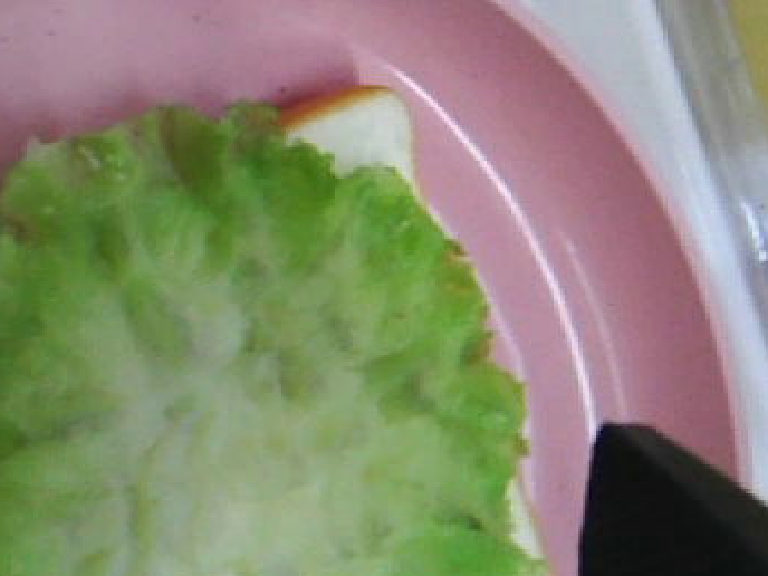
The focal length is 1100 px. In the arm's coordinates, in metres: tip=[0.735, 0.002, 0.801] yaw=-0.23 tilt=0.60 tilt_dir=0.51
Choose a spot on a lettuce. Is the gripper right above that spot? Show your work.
Lettuce: at (224, 570)
Going straight down, the gripper lands at: (105, 447)
Offset right in the picture ≈ 0.019 m
Offset up in the picture ≈ -0.020 m
Picture right, in the arm's axes = (cos(yaw), sin(yaw)) = (cos(-0.23), sin(-0.23)) = (0.974, -0.228)
Picture up, in the arm's axes = (-sin(yaw), cos(yaw)) = (0.228, 0.974)
Move = offset right × picture right + offset up × picture up = 0.019 × (0.974, -0.228) + (-0.020) × (0.228, 0.974) = (0.014, -0.024) m
Goal = tip + move = (0.735, 0.002) + (0.014, -0.024) = (0.749, -0.022) m
Distance to move = √(0.014² + (-0.024)²) = 0.028 m
Lined up (within 0.02 m)? 0.028 ≥ 0.02, so no
